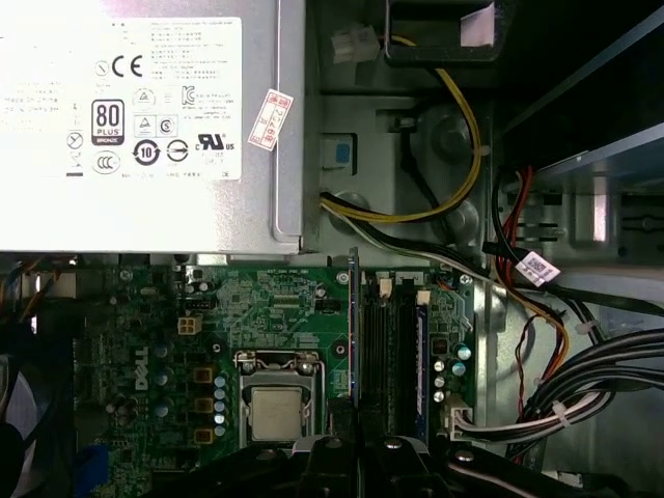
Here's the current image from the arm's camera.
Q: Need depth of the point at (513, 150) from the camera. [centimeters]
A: I'd estimate 23.9 cm.
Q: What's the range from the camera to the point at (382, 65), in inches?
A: Depth: 8.1 in.
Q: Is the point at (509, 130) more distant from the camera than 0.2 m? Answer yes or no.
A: Yes.
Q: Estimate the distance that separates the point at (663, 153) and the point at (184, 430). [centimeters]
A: Somewhere around 27.1 cm.
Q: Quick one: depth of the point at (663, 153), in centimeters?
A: That's 14.3 cm.
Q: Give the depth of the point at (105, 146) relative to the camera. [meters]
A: It's about 0.107 m away.
